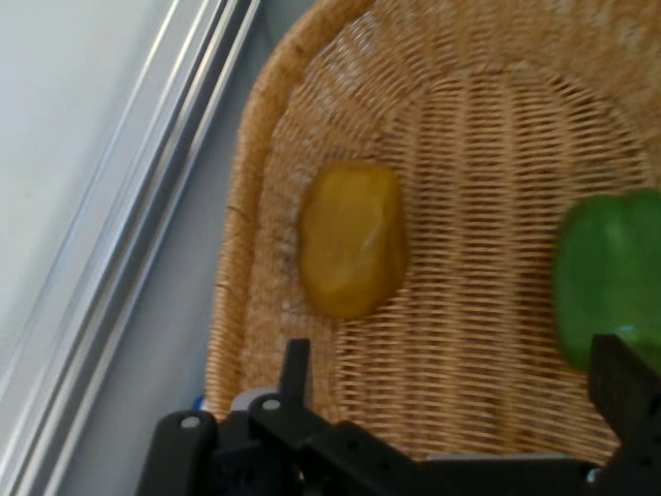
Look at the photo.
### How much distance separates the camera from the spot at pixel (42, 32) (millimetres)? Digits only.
490

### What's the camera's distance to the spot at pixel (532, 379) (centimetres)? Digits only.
32.6

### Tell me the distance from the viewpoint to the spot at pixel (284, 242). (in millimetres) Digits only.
367

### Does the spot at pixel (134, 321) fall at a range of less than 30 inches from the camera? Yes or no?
Yes

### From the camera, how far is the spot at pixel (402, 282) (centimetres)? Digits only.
35.9

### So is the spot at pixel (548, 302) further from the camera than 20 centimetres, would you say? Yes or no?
Yes

